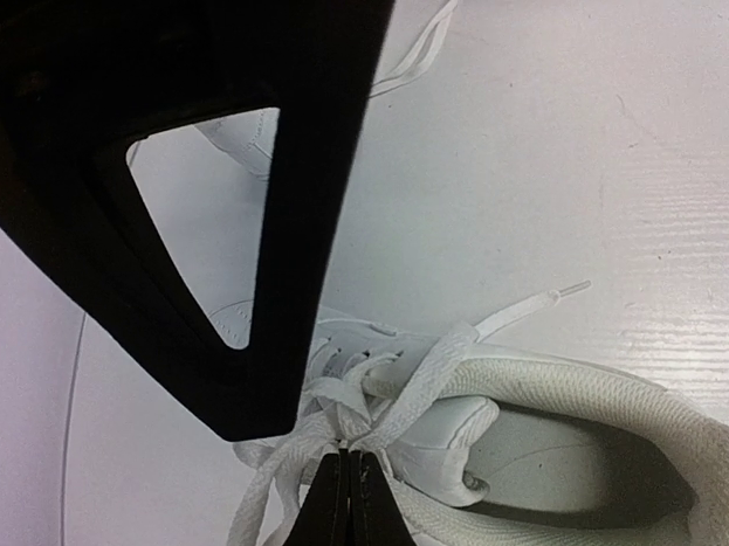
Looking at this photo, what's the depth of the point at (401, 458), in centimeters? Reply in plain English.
Measured from the camera, the point at (401, 458) is 10.2 centimeters away.
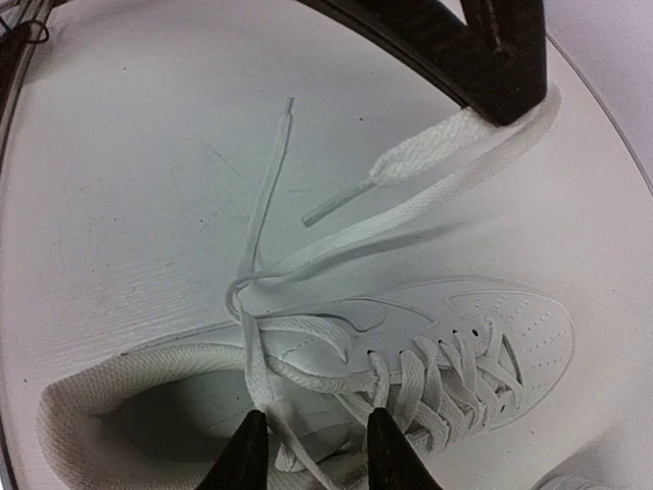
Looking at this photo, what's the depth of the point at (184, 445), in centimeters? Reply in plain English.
Measured from the camera, the point at (184, 445) is 16.8 centimeters away.
